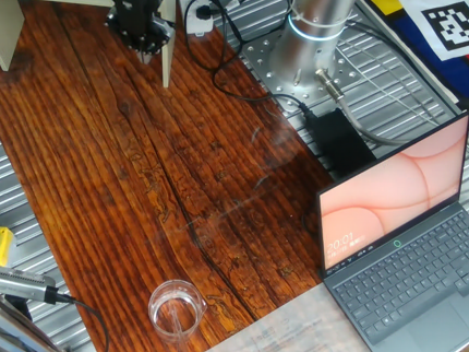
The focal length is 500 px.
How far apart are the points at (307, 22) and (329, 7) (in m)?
0.065
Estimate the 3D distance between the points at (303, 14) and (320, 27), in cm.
4.4
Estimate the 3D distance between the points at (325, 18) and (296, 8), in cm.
6.8
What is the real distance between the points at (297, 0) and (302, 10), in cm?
2.4
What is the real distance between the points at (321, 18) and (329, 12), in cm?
2.1
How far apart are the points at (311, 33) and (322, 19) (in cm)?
4.7
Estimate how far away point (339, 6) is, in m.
0.996
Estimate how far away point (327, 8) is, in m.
0.999
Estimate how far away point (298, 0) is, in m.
1.036
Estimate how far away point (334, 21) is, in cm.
103.3
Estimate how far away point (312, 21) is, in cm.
103.9
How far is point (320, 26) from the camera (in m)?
1.045
